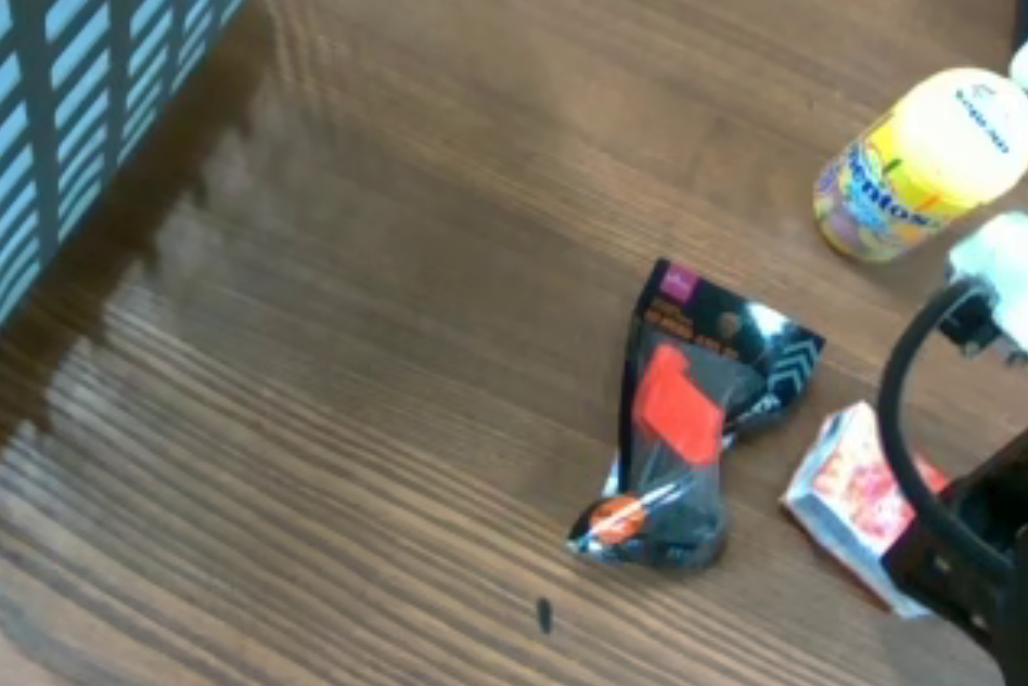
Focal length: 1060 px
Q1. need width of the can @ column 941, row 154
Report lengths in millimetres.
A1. Somewhere near 52 mm.

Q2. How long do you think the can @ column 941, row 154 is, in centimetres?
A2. About 10.9 cm, I think.

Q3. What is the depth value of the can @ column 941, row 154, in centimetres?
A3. About 43.7 cm.

